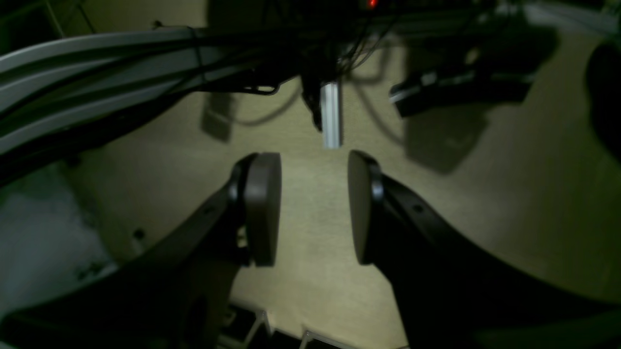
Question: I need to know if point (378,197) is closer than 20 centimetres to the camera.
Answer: yes

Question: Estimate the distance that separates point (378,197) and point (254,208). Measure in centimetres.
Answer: 3.9 centimetres

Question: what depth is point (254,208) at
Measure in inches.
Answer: 3.3 inches

